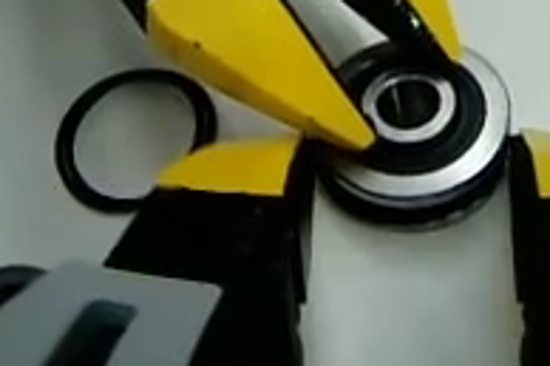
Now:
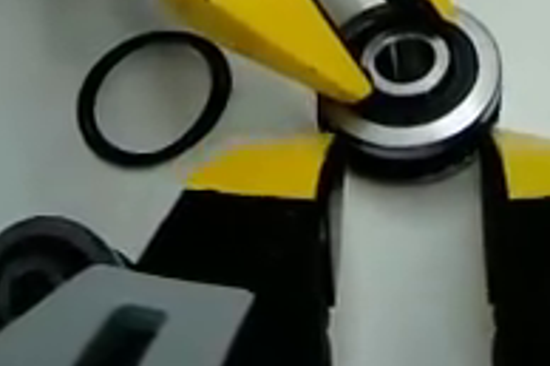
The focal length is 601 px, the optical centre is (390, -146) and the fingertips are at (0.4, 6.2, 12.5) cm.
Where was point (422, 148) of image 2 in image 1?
[427, 197]
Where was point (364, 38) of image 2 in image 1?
[364, 79]
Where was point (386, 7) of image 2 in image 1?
[389, 45]
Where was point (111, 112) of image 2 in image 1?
[92, 152]
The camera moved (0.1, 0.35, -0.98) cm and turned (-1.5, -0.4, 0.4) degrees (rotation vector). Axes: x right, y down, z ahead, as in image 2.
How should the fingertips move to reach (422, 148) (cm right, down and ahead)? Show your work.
In image 1: (427, 197)
Lens distortion: too large to triangulate
Depth by eye ≈ 11.3 cm
Right of the camera ≈ 0.6 cm
Down from the camera ≈ 6.0 cm
From the fingertips = (right, down, depth) - fingertips = (0.6, 6.0, 11.3) - (0.4, 6.2, 12.5) = (0.2, -0.2, -1.2) cm
Is that point where the fingertips would close? yes
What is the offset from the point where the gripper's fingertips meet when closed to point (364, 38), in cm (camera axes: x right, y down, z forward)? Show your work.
In image 1: (364, 79)
Lens distortion: too large to triangulate
Depth by eye ≈ 13.2 cm
Right of the camera ≈ -0.6 cm
Down from the camera ≈ 4.2 cm
From the fingertips = (right, down, depth) - fingertips = (-0.6, 4.2, 13.2) - (0.4, 6.2, 12.5) = (-1.0, -2.0, 0.7) cm
Is that point where the fingertips would close? no
